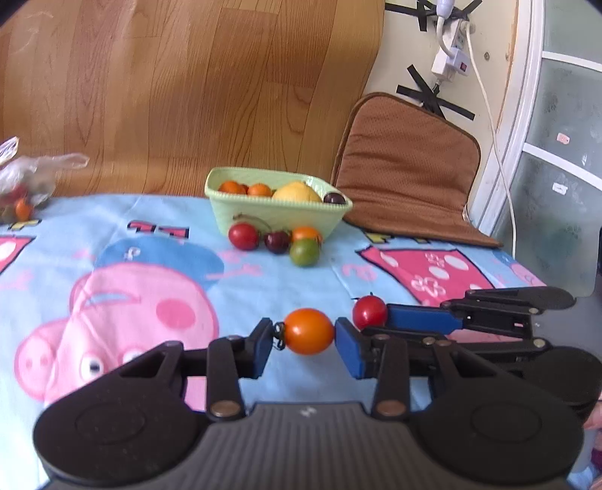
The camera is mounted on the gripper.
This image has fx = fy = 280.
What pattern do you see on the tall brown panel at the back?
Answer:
Wood grain
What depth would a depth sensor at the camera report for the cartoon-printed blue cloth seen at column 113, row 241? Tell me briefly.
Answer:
About 239 millimeters from the camera.
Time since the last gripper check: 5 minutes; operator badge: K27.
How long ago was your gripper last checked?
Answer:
My gripper was last checked 5 minutes ago.
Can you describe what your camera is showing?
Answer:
My black gripper is at a small round orange item, with a pale green bowl of colorful produce and a few loose pieces beyond it.
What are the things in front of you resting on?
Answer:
They are resting on a light blue cloth printed with pink cartoon pigs.
